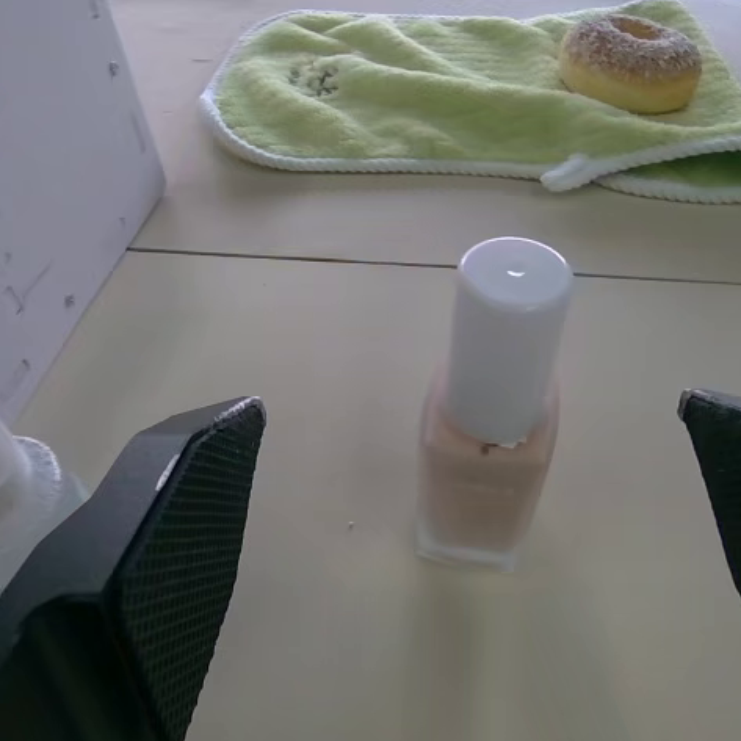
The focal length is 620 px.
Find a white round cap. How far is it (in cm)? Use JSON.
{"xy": [516, 284], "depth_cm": 12.7}
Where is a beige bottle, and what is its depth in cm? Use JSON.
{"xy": [492, 406], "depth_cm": 14.1}
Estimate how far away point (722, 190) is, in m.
0.310
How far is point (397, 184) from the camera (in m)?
0.320
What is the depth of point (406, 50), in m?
0.387
